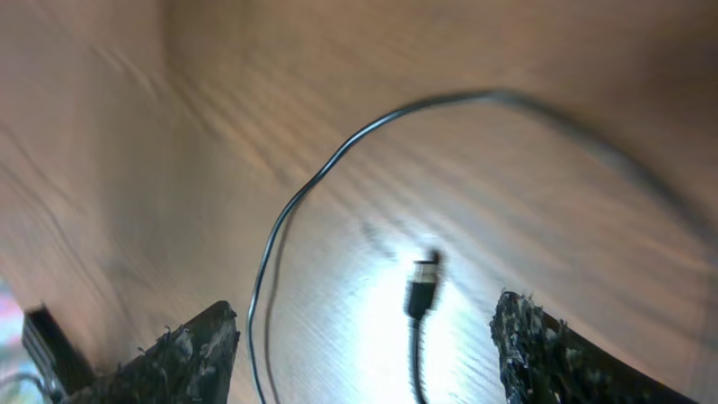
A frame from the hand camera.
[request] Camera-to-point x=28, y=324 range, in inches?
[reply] 20.1 in
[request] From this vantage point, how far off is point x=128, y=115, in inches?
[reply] 14.4 in
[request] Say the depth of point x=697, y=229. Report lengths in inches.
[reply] 6.1 in
